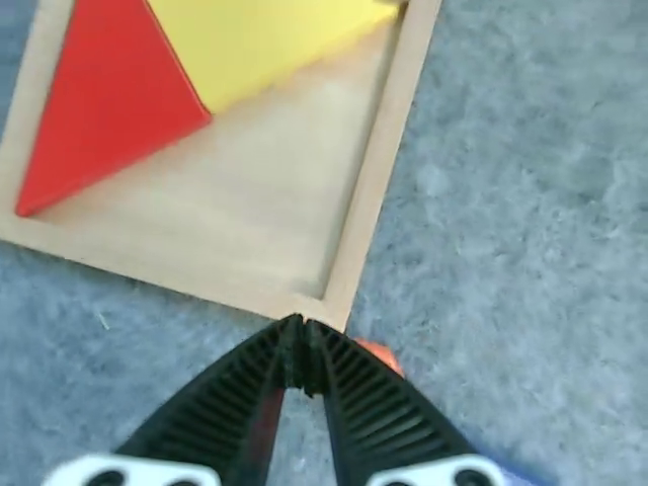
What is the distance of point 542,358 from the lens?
0.159 meters

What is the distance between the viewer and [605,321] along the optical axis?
0.159 metres

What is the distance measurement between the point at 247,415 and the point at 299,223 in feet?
0.248

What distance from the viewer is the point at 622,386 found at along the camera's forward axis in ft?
0.526

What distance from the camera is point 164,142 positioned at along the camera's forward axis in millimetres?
145

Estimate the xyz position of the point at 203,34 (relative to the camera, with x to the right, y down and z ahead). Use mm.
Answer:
(-41, -64, 141)

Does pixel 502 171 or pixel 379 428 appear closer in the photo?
pixel 379 428

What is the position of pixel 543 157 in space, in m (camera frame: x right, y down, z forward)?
(0.070, -0.029, 0.156)

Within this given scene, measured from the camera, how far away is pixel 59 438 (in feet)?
0.508

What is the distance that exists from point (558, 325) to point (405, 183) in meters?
0.072

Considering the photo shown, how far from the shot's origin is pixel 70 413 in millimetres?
155

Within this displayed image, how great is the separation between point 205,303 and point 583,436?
0.459ft

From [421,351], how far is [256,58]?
110 millimetres

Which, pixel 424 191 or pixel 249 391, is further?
pixel 424 191

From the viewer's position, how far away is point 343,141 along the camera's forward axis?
0.498 feet

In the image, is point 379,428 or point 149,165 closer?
point 379,428

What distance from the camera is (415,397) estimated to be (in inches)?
3.67

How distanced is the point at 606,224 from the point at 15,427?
21.3 cm

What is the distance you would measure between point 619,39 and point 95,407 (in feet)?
0.710

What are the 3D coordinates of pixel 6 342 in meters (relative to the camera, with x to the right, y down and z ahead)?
(-0.110, 0.033, 0.153)

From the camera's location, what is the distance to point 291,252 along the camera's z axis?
0.153 m
